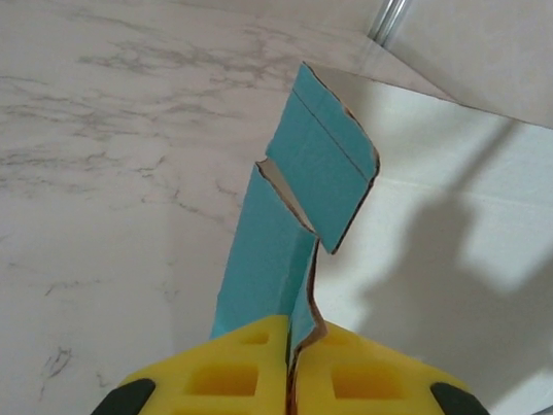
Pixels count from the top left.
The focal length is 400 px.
How far from point x=200, y=95 is point x=15, y=201? Use inches. Tell me briefly.
Straight-line distance, point x=15, y=201 to point x=200, y=95: 7.8 in.
How far does point x=382, y=27 lie from the point of view of this shot? Use inches. Use a full sentence.
Point x=382, y=27 appears at a camera distance of 30.5 in.
For this image, is point x=0, y=147 less than 5 in away from the camera? Answer yes or no.
No.
Which of point x=326, y=4 and point x=15, y=201 is at the greater distance from the camera? Use a full sentence.
Seen from the camera, of point x=326, y=4 and point x=15, y=201 the further one is point x=326, y=4.
Guess how far point x=200, y=95 is from the lens. Use inches. Use a full sentence.
In camera coordinates, point x=200, y=95 has a depth of 14.8 in.
Estimate the distance from the camera to point x=114, y=3. Use inches. Use a full sentence.
The camera depth at point x=114, y=3 is 18.3 in.
